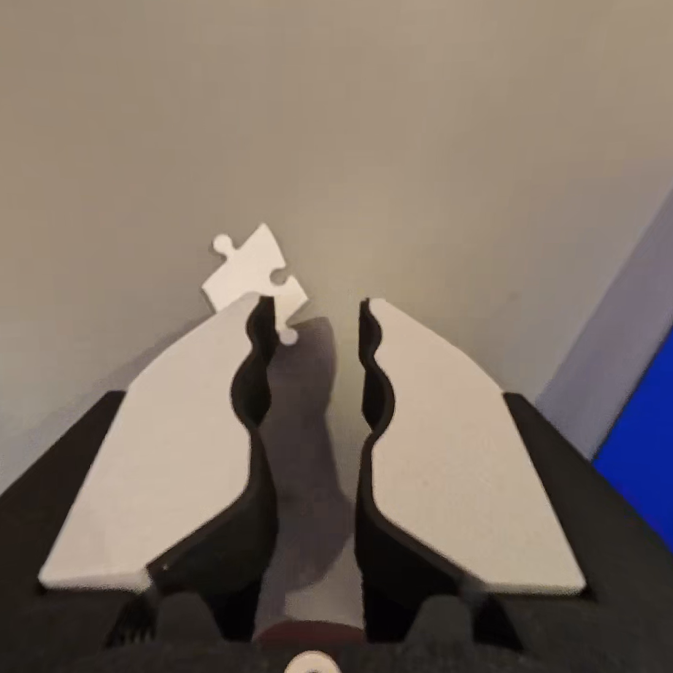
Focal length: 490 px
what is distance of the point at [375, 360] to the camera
around 4.0 inches
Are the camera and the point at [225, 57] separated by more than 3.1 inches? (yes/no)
yes
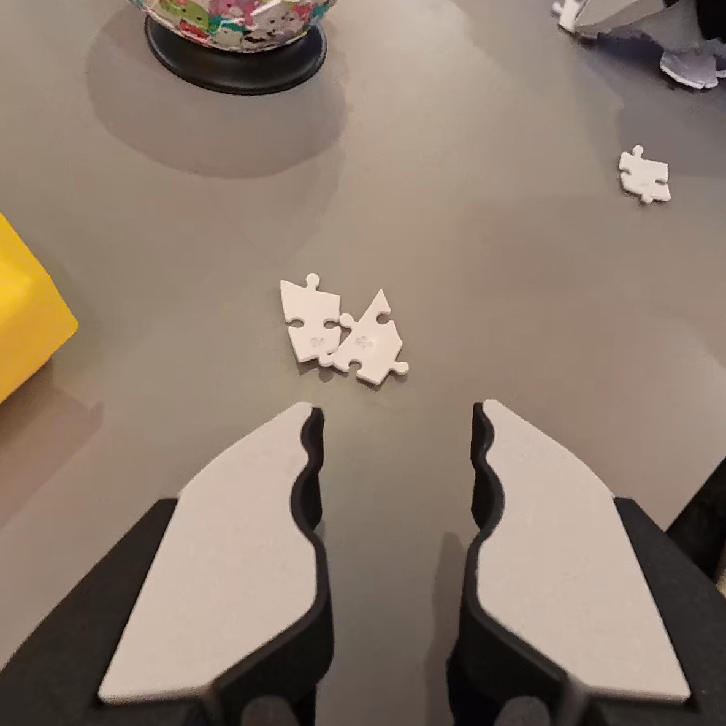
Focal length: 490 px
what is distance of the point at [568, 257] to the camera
around 9.6 inches
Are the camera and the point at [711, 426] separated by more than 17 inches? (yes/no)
no
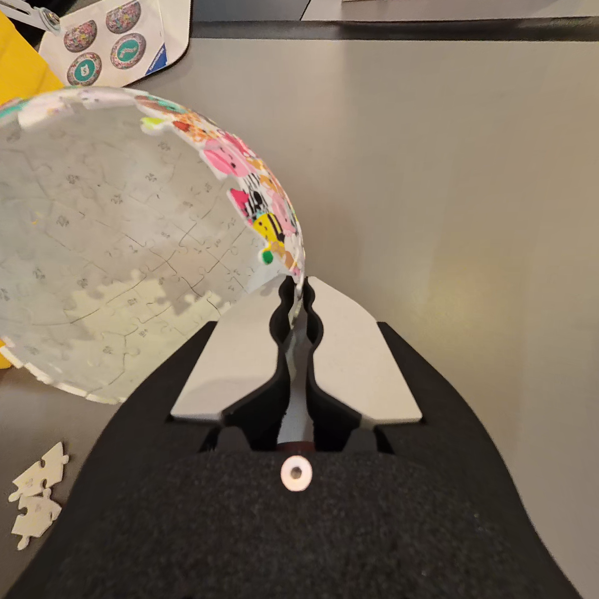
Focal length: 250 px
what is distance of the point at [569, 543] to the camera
around 4.6 inches
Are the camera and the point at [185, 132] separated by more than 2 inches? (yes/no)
yes
